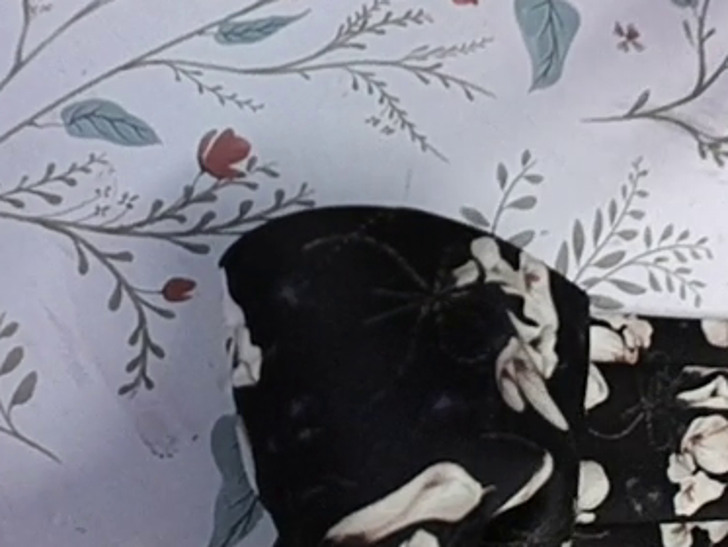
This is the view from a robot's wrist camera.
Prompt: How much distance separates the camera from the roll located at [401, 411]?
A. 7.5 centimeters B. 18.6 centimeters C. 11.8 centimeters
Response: A

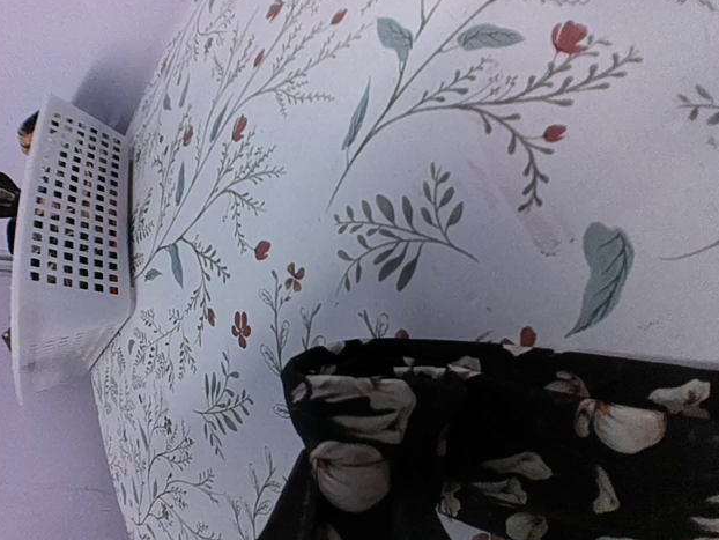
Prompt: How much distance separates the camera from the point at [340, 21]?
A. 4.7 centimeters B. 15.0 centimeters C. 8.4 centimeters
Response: B

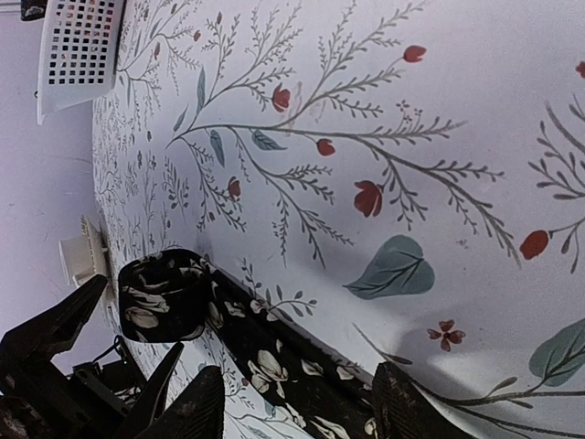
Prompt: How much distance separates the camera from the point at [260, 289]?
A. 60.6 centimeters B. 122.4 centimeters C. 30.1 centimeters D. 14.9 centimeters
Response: D

